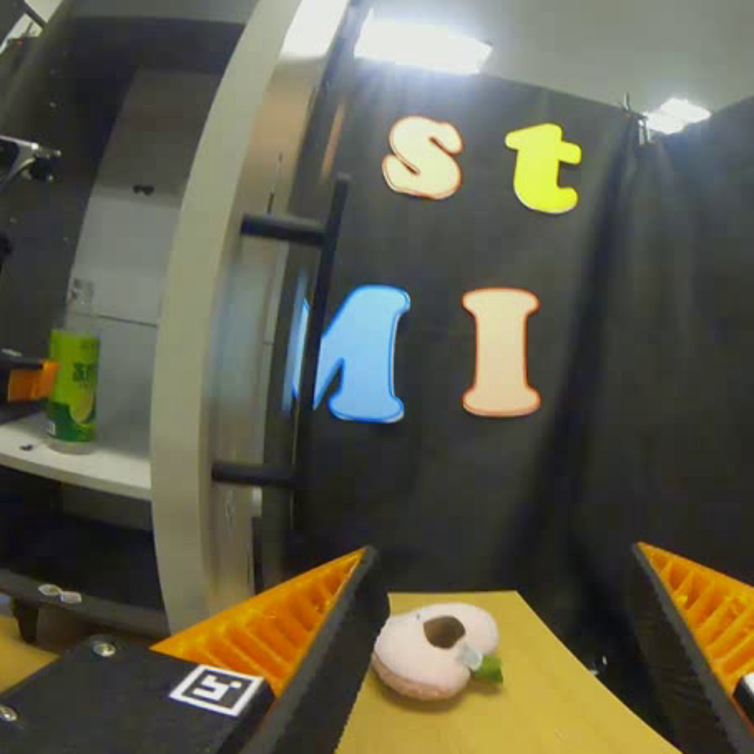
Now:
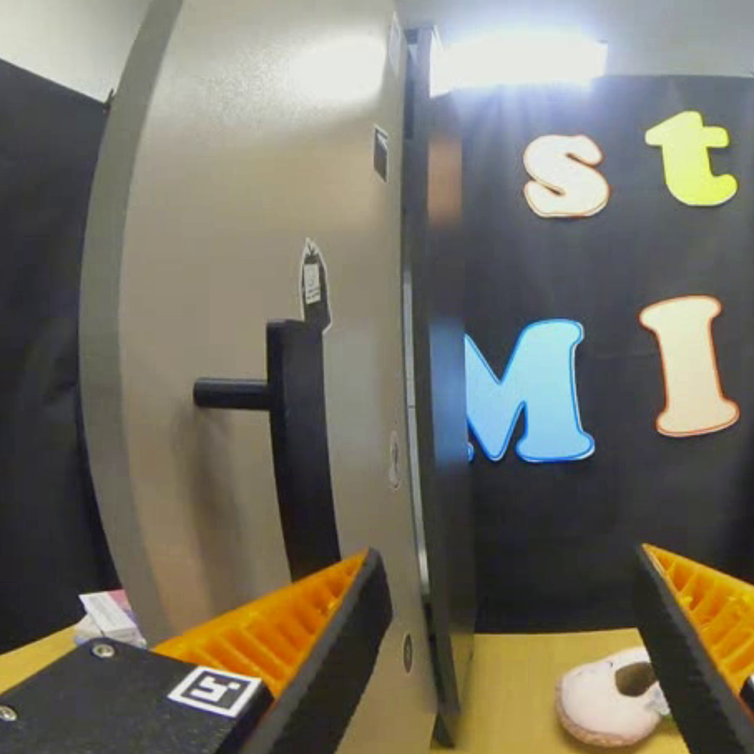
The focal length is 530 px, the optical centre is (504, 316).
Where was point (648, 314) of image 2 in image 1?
[471, 298]
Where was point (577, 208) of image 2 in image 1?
[427, 189]
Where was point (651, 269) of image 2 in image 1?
[482, 258]
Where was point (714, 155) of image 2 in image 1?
[564, 168]
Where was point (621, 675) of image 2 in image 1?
[429, 627]
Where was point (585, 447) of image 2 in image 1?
[394, 411]
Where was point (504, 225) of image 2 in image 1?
[357, 190]
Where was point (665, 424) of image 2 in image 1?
[470, 401]
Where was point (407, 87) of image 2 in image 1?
[338, 47]
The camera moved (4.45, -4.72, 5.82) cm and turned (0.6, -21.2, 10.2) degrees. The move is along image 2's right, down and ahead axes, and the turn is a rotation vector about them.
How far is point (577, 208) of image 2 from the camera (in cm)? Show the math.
Match in image 1: (427, 189)
Lens distortion: too large to triangulate
Depth ~ 99.6 cm
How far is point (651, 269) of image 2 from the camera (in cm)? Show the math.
Match in image 1: (482, 258)
Lens distortion: too large to triangulate
Depth ~ 95.6 cm
